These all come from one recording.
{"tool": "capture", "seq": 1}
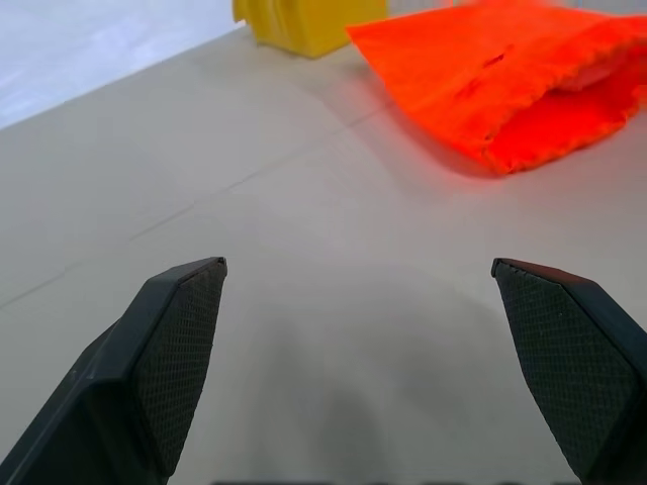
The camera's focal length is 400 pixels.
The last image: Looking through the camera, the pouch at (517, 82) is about 19 cm away.
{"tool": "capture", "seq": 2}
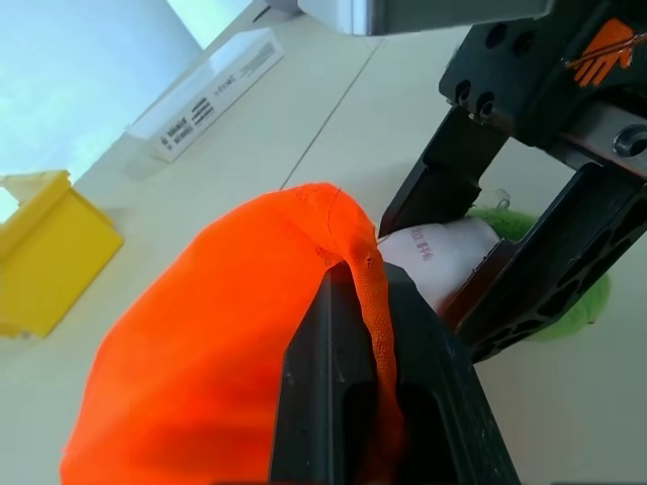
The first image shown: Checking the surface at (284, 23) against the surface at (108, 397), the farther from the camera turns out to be the surface at (284, 23).
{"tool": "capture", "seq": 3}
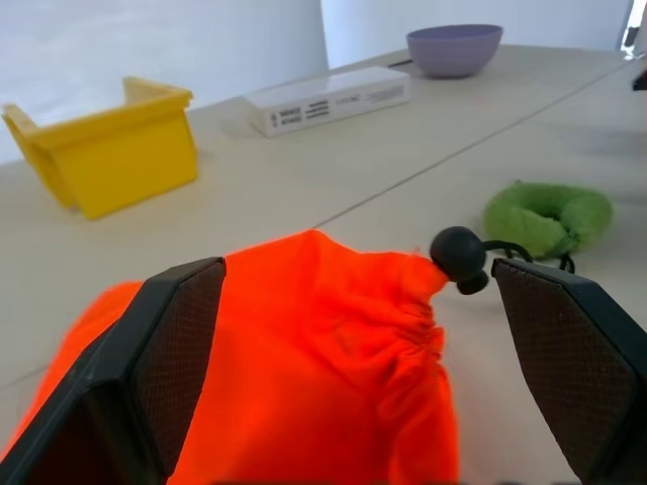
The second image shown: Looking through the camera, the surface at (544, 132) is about 9 cm away.
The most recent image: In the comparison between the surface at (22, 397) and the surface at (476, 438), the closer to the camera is the surface at (476, 438).
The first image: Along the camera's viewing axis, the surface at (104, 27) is 54 cm out.
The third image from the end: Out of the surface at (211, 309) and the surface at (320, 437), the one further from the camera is the surface at (320, 437).
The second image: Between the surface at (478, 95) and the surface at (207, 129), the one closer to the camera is the surface at (478, 95).
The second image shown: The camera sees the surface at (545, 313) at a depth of 10 cm.
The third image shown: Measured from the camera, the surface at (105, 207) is 33 cm away.
